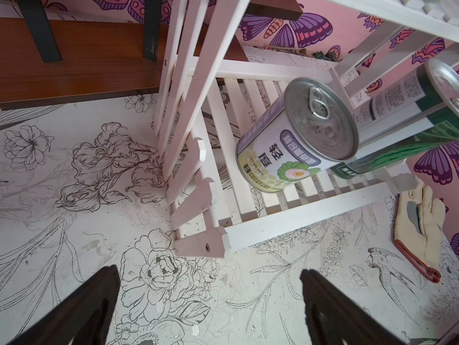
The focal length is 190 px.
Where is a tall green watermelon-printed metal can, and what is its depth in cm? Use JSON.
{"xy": [430, 101], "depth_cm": 16.5}
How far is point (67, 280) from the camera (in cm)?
23.1
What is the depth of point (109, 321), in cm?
9.4
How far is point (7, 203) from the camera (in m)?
0.236
